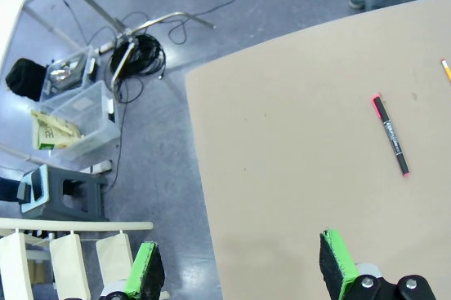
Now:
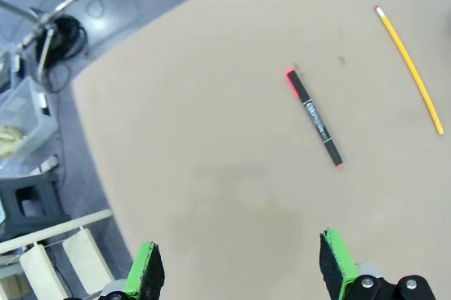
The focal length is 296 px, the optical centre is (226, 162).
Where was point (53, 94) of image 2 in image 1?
[121, 105]
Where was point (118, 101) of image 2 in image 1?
[228, 97]
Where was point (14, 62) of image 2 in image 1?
[89, 64]
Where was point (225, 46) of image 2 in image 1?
[327, 70]
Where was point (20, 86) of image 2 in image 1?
[90, 87]
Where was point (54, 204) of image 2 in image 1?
[97, 204]
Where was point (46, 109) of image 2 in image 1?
[112, 116]
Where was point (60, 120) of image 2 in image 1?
[123, 129]
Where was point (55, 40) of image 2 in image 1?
[134, 54]
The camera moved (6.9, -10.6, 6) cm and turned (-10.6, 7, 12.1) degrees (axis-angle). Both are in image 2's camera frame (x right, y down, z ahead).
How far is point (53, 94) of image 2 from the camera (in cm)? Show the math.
Same point in image 1: (121, 105)
Lens distortion: too large to triangulate
Estimated depth ≈ 158.5 cm
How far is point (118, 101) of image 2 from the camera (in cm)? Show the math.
Same point in image 1: (228, 97)
Lens distortion: too large to triangulate
Estimated depth ≈ 41.6 cm
